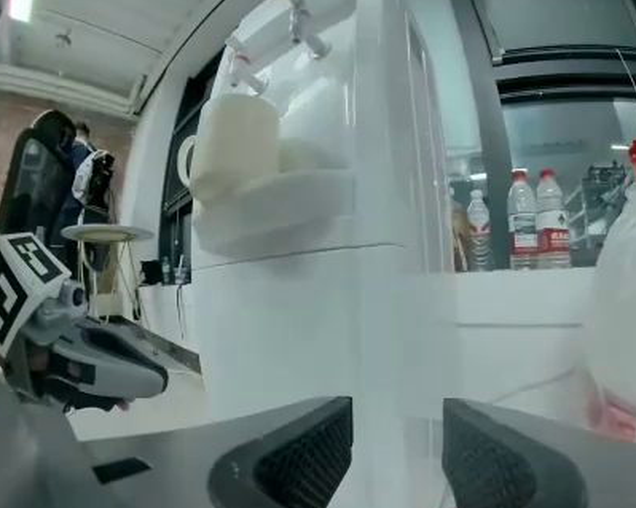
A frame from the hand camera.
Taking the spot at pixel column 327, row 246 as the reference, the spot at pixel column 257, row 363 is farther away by 5.1 centimetres.
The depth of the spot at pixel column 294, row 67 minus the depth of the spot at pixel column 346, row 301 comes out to 11.9 centimetres.
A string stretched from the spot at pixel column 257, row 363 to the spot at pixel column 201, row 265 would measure 15.0 centimetres.
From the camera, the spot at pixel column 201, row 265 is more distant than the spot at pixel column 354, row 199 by 14.0 centimetres.
